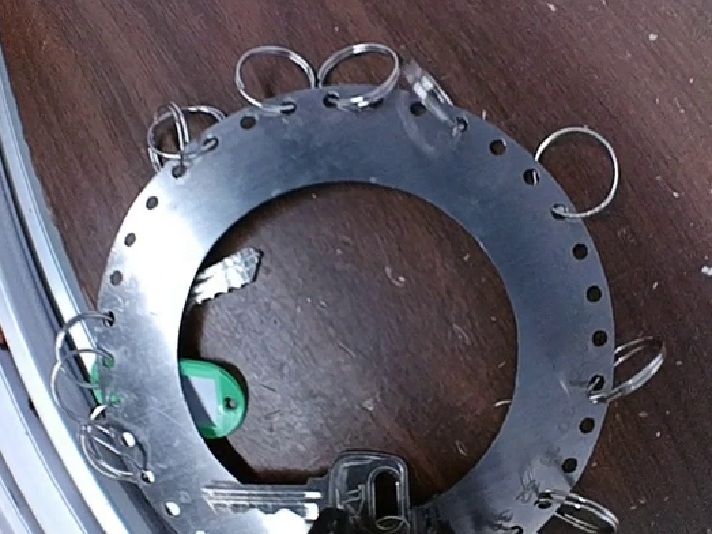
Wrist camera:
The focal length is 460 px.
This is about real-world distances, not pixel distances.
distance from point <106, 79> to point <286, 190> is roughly 84 millimeters
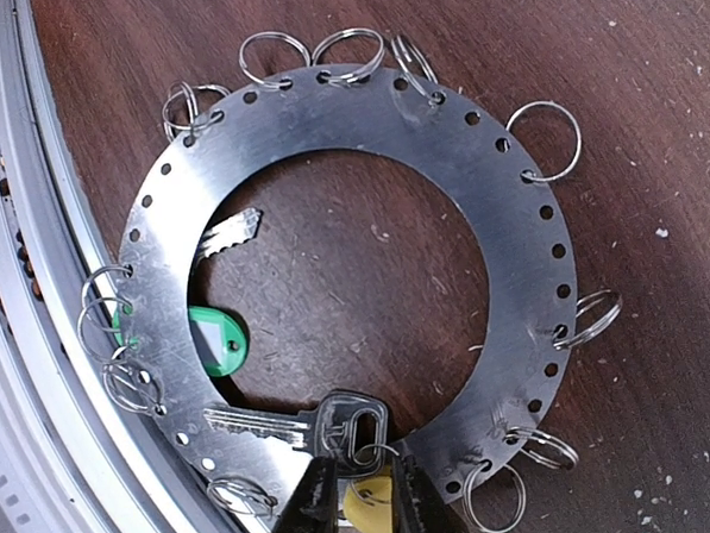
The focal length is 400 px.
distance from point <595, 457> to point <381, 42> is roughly 146 millimeters
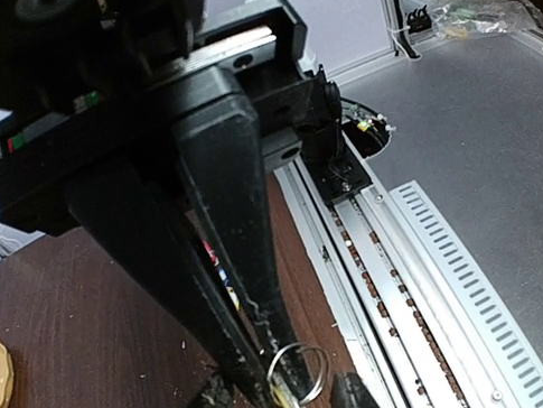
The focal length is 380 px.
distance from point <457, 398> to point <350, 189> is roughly 288 millimeters
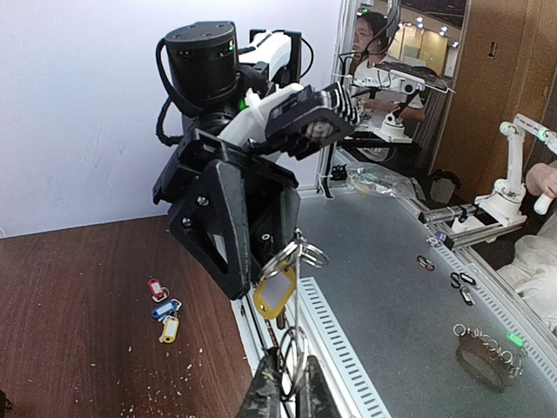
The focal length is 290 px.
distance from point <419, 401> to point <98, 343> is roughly 511 millimeters
